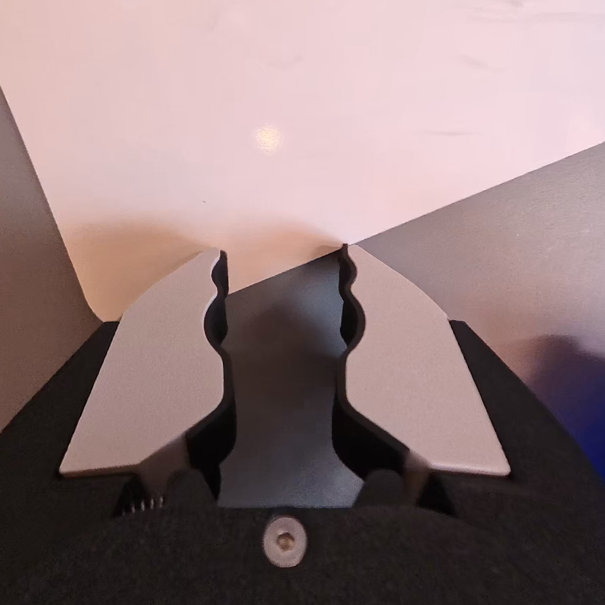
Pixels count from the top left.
distance camera the spot at (489, 297)
In cm, please. Round it.
14
Please report the distance between the lens and the spot at (127, 377). In cm, please. Round it.
8
How far back from the lens is the spot at (516, 188)? In cm, please. Round it.
14
how far apart the spot at (516, 188) and the spot at (127, 377)
In cm, please. Round it.
14
Find how much deeper the spot at (450, 16) is than the spot at (231, 528) in this image. In cm, please. Round it.
8
Which is nearer to us in this shot, the spot at (358, 286) or the spot at (482, 388)?
spot at (482, 388)
Q: distance between the spot at (482, 388) and the spot at (489, 297)? In cm, please. Round it.
7
